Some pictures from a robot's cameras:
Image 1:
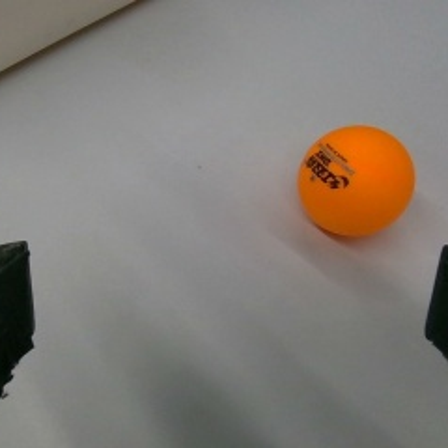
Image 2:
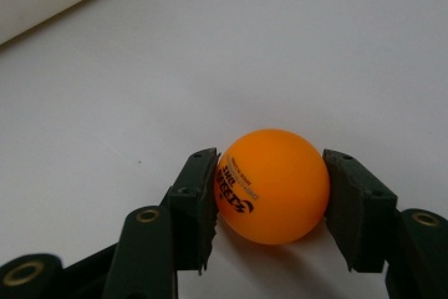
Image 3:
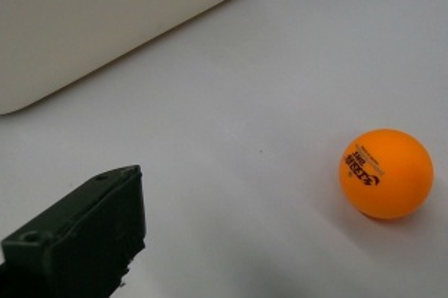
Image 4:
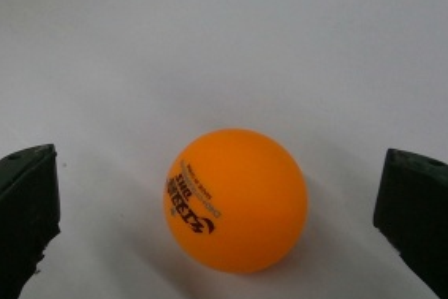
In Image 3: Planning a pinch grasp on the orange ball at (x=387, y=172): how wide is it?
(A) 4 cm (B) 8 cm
A

